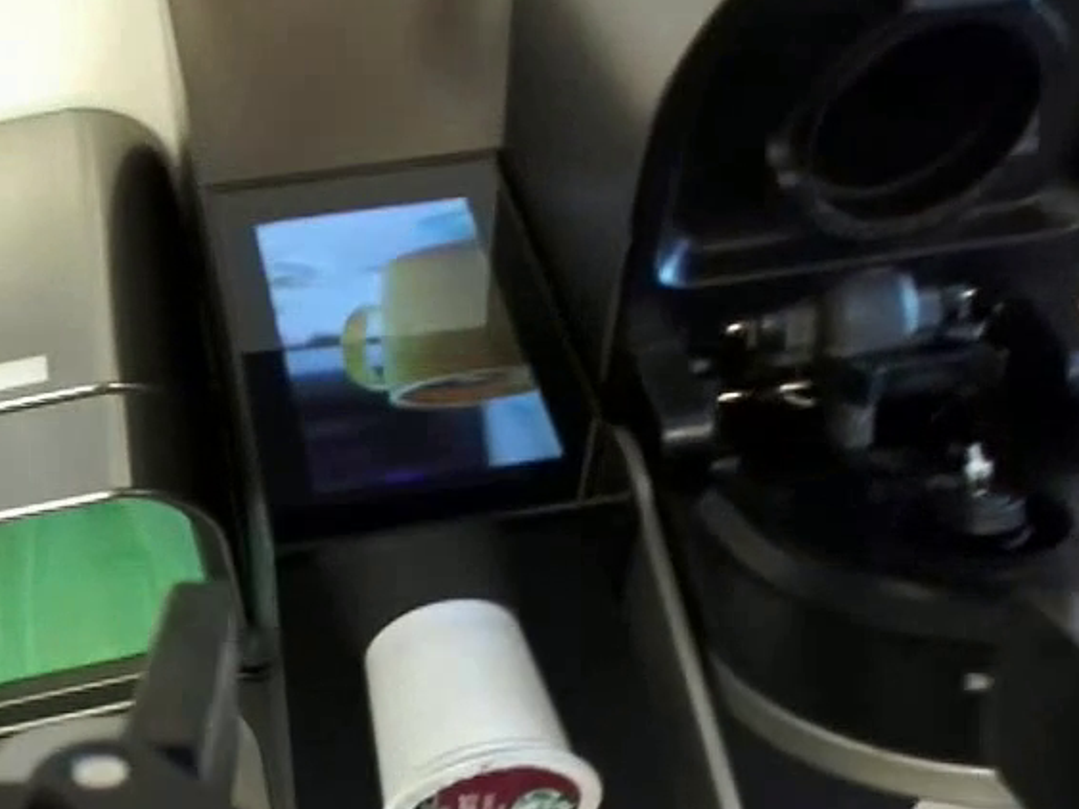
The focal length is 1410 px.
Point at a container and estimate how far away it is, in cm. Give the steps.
Location: (468, 700)
Endpoints: (373, 742), (565, 733)
Size in the image = sqrt((565 - 373)^2 + (742 - 733)^2) = 192 px
Actual size: about 4.1 cm
Depth = focal length * actual size / size in the image = 1410 * 4.1 / 192 = 30.1 cm
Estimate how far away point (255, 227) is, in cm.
36.1
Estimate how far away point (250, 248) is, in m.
0.36
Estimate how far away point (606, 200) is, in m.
0.30
